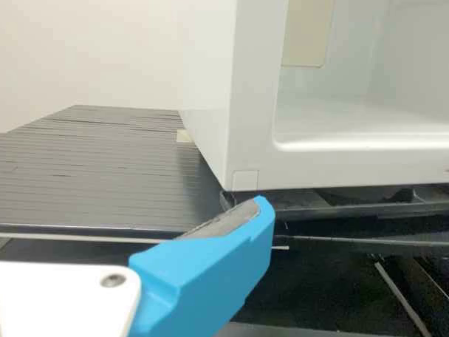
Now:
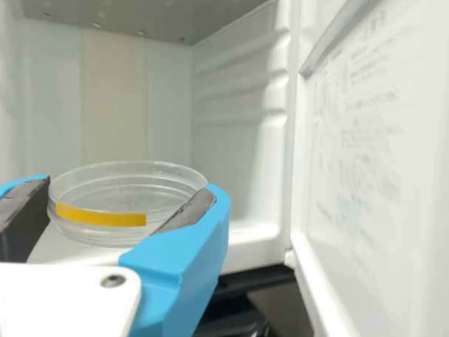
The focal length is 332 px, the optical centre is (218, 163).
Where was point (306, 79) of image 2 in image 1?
out of view
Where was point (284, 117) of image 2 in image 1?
out of view
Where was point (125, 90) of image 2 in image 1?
out of view
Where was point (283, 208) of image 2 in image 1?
out of view
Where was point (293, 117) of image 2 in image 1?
out of view
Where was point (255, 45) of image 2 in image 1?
out of view
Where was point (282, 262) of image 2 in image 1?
out of view
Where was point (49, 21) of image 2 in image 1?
out of view
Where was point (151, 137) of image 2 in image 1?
[342, 24]
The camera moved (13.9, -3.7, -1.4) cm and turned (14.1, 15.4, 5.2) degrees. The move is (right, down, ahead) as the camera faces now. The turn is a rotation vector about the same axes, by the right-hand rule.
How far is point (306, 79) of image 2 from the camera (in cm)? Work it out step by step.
In image 1: out of view, so can't triangulate
Depth ~ 35.1 cm
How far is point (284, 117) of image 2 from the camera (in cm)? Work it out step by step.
In image 1: out of view, so can't triangulate
Depth ~ 36.7 cm
